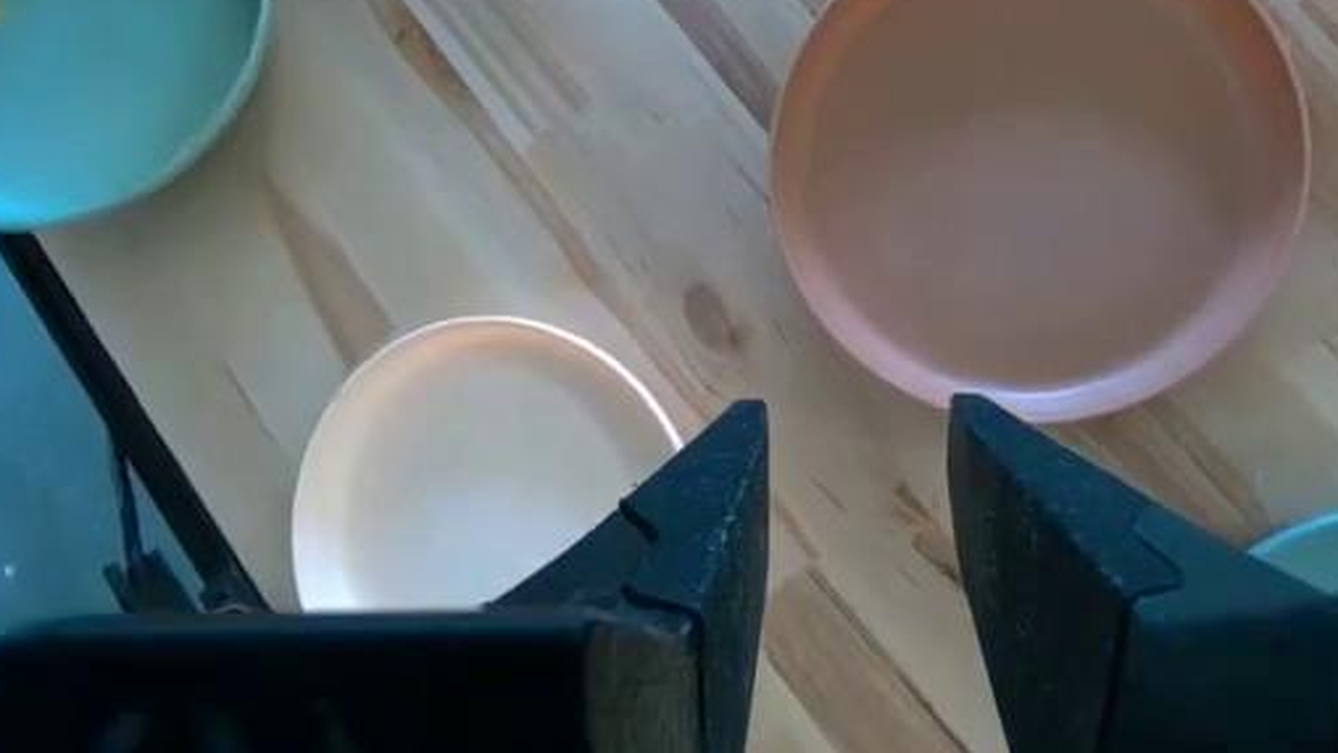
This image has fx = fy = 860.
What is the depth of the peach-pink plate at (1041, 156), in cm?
30.3
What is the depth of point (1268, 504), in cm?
30.3
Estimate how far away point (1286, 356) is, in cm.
30.3
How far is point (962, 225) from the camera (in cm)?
32.8
